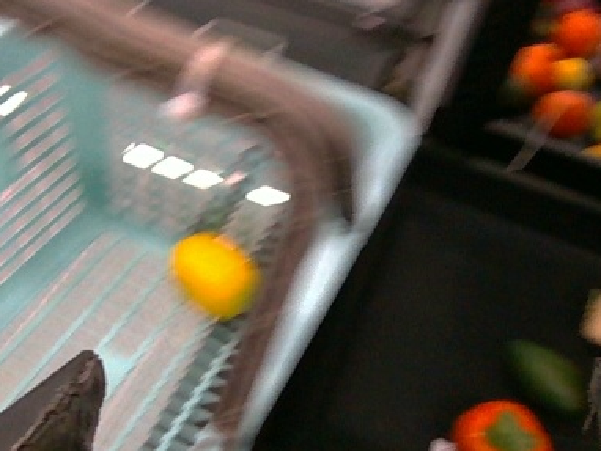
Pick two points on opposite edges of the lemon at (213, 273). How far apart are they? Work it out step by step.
Real span ~ 5.6 cm
Opposite edges: (189, 298), (238, 249)
Apparent span = sqrt((238 - 189)**2 + (298 - 249)**2) = 69 px
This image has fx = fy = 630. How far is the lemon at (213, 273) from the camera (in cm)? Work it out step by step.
Depth = focal length * real span / apparent span = 630 * 5.6 / 69 = 51.1 cm
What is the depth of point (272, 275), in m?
0.210
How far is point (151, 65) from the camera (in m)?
0.187
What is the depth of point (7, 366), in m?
0.467
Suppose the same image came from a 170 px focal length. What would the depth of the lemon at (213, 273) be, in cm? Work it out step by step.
Depth = focal length * real span / apparent span = 170 * 5.6 / 69 = 13.8 cm
